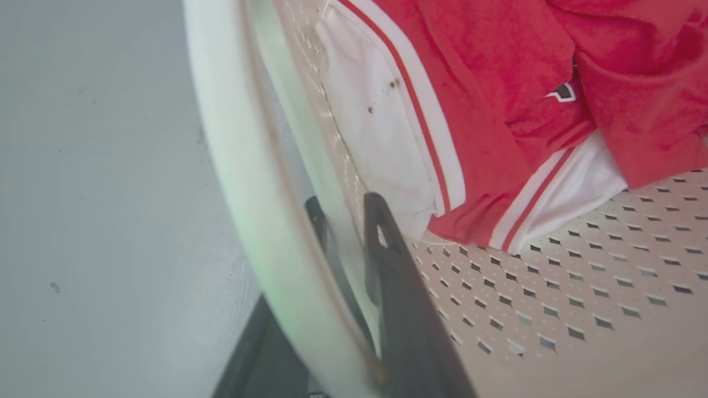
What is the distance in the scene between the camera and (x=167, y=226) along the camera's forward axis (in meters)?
0.389

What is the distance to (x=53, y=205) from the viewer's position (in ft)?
1.279

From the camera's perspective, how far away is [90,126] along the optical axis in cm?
37.5

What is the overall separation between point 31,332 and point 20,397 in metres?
0.072

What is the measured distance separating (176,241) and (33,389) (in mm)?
258

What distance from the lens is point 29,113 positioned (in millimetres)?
371

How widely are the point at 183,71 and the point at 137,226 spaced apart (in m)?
0.186

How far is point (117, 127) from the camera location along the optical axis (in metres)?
0.374

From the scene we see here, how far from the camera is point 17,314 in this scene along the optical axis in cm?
40.3

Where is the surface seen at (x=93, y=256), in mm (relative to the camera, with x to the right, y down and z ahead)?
(-308, 68, 401)

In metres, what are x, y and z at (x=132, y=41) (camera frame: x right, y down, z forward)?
(-0.244, -0.173, 0.363)

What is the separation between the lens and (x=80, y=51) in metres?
0.362

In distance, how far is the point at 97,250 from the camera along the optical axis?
40.0 cm

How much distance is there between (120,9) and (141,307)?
337 millimetres

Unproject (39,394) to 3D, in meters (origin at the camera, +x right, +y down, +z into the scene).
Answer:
(-0.374, 0.233, 0.397)

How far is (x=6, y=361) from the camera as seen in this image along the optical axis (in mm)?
393

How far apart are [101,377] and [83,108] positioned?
1.029 ft

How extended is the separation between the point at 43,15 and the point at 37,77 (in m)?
0.068
